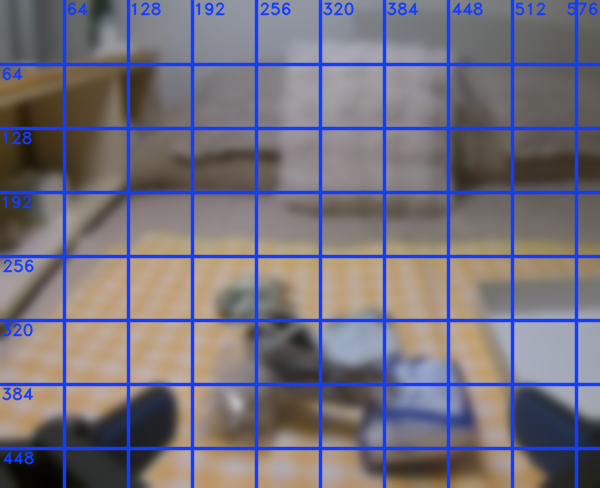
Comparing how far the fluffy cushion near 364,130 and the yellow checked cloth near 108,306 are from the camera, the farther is the fluffy cushion.
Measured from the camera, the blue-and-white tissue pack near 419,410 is 15.0 inches away.
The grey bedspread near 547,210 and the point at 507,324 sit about 18.8 inches from each other.
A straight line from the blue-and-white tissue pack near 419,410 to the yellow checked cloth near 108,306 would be 17.4 inches long.
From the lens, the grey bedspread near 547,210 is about 37.7 inches away.
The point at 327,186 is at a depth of 38.3 inches.
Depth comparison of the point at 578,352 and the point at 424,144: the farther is the point at 424,144.
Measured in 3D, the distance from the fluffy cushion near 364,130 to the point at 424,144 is 4.7 inches.
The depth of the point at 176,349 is 22.2 inches.
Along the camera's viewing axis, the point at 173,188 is 44.0 inches out.
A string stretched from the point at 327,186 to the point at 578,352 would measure 22.8 inches.
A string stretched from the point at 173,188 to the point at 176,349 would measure 24.5 inches.
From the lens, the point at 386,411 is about 15.4 inches away.
